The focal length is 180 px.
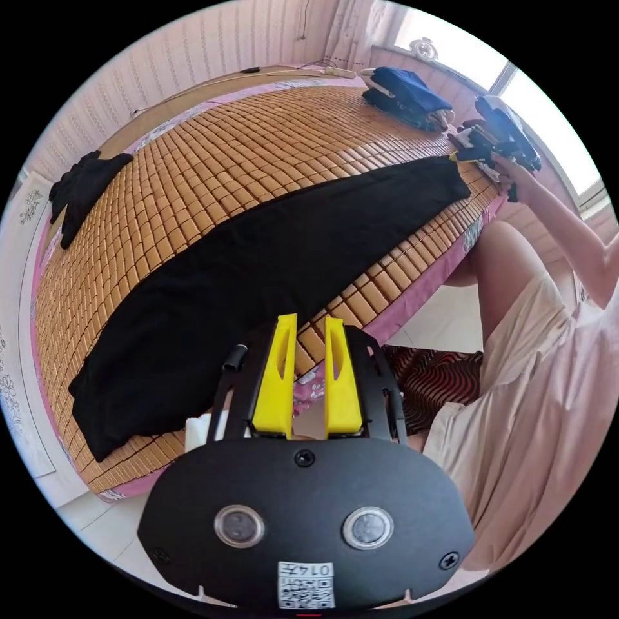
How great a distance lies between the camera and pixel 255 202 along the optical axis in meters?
0.287

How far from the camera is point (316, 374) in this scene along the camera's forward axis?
0.265 m

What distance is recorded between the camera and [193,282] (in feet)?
0.797

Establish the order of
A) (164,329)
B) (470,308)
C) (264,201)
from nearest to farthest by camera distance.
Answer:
(164,329) < (264,201) < (470,308)

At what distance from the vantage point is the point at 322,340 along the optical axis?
0.844ft

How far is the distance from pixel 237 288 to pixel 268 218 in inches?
5.16

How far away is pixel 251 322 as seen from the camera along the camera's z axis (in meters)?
0.244

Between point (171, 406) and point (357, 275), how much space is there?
1.182 feet

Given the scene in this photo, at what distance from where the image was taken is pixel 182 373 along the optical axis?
22.0 centimetres

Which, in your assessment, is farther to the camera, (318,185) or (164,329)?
(318,185)

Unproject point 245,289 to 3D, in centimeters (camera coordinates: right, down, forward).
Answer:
(-9.6, -4.0, 25.0)

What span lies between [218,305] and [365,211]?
30.1 centimetres

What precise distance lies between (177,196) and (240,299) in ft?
1.030

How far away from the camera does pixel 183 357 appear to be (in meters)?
0.224

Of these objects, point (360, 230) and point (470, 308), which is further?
point (470, 308)

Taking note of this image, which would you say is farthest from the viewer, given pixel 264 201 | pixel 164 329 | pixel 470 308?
pixel 470 308

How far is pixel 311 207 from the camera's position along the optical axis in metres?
0.286

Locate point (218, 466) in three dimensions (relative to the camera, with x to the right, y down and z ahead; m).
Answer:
(-0.029, 0.047, 0.041)

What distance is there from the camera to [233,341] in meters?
0.236

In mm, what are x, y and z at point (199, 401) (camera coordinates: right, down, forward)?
(-165, 124, 220)

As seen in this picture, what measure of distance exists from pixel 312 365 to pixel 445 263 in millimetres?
355

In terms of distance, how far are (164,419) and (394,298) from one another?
428 mm

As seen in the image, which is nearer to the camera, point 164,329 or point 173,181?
point 164,329
